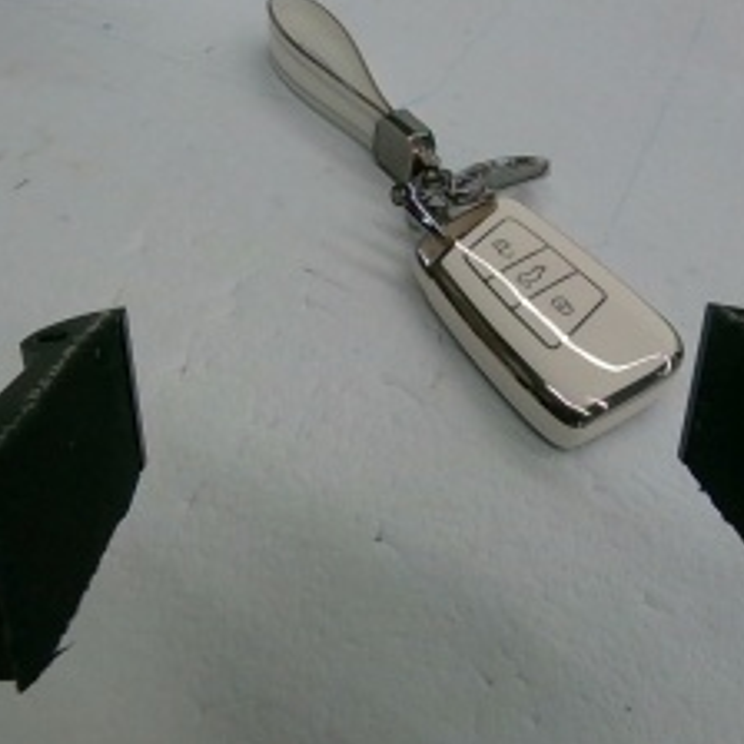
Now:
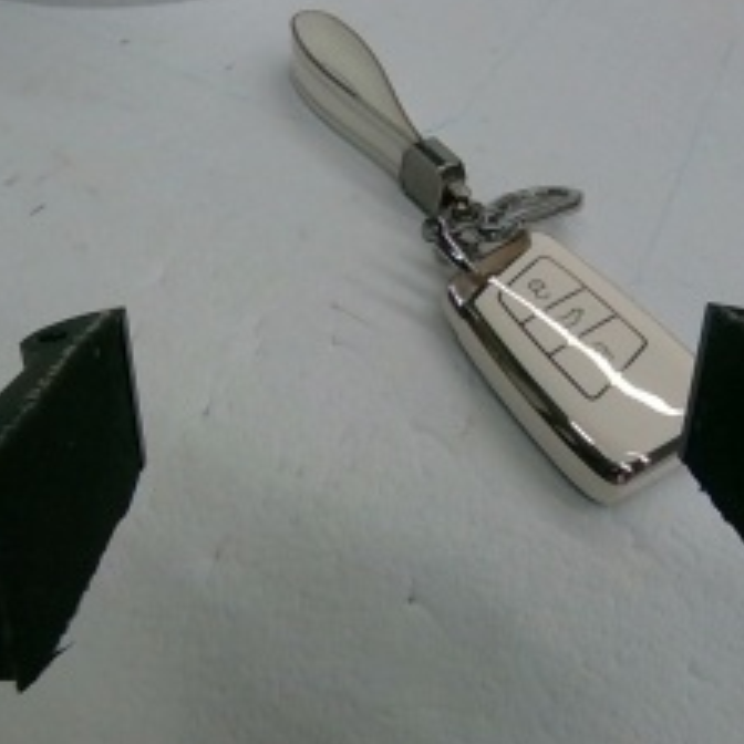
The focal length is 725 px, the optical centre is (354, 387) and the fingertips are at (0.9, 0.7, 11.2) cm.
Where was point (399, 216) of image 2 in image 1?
[371, 185]
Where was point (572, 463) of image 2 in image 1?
[535, 410]
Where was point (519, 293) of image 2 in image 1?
[482, 254]
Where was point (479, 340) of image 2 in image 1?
[447, 298]
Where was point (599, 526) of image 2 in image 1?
[561, 470]
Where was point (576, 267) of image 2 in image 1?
[540, 228]
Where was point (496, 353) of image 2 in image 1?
[463, 310]
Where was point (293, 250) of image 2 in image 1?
[269, 219]
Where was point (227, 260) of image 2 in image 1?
[205, 229]
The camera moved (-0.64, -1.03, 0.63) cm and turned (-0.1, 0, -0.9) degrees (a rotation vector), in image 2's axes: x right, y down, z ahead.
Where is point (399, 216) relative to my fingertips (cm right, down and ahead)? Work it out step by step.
Match in image 1: (371, 185)
Lens distortion: small
Corrected for the turn = (371, 185) rotated by (0.1, 0, 0.9) degrees = (374, 184)
Parallax in y = 184 - 216 = -32 px
Pixels from centre = 184 - 387 = -203 px
Depth = (focal length * move down - pixels from centre * move ahead) / parallax = (725 * (-1.03) - (-203) * 0.63) / (-32) = (-746.75 - (-127.89)) / (-32) = -618.86 / (-32) = 19.3 cm
Right of the camera = (x - centre x) * depth / focal length = (399 - 354) * 19.3 / 725 = 1.2 cm
Down from the camera = (y - centre y) * depth / focal length = (216 - 387) * 19.3 / 725 = -4.6 cm
From the fingertips = (right, down, depth) - fingertips = (1.2, -4.6, 19.3) - (0.9, 0.7, 11.2) = (0.3, -5.3, 8.1) cm
Between the fingers? no
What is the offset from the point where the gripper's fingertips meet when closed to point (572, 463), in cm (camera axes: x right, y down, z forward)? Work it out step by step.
Match in image 1: (535, 410)
Lens distortion: small
Corrected for the turn = (535, 410) rotated by (0.1, 0, 0.9) degrees = (535, 412)
Parallax in y = 412 - 463 = -51 px
Pixels from centre = 412 - 387 = 25 px
Depth = (focal length * move down - pixels from centre * move ahead) / parallax = (725 * (-1.03) - 25 * 0.63) / (-51) = (-746.75 - 15.75) / (-51) = -762.5 / (-51) = 15.0 cm
Right of the camera = (x - centre x) * depth / focal length = (572 - 354) * 15.0 / 725 = 4.5 cm
Down from the camera = (y - centre y) * depth / focal length = (463 - 387) * 15.0 / 725 = 1.6 cm
From the fingertips = (right, down, depth) - fingertips = (4.5, 1.6, 15.0) - (0.9, 0.7, 11.2) = (3.6, 0.9, 3.8) cm
Between the fingers? no
